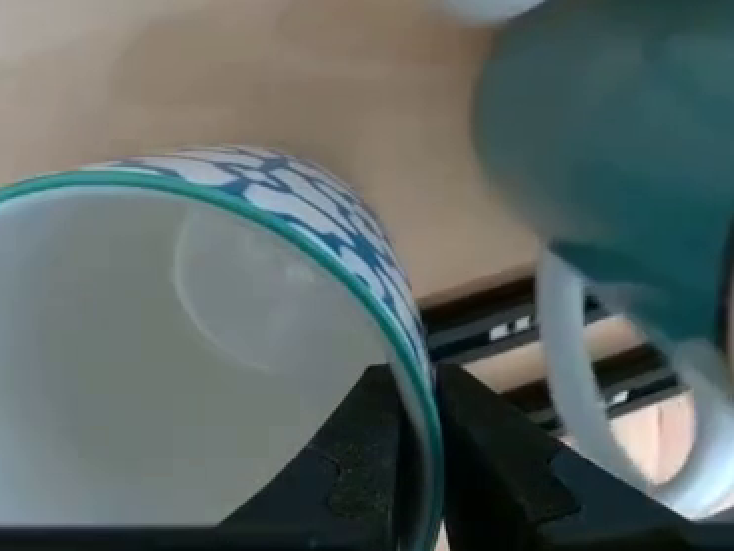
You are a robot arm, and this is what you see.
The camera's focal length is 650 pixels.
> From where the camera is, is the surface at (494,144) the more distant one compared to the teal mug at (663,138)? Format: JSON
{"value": true}
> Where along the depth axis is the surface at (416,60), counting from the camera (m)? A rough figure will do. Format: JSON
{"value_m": 0.19}
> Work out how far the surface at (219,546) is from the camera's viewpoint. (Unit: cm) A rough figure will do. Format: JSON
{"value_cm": 3}
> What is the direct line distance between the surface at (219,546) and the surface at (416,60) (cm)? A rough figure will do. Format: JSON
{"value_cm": 17}
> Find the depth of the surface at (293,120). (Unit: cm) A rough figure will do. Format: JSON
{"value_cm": 19}
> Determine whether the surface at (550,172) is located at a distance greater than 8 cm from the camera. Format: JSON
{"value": true}
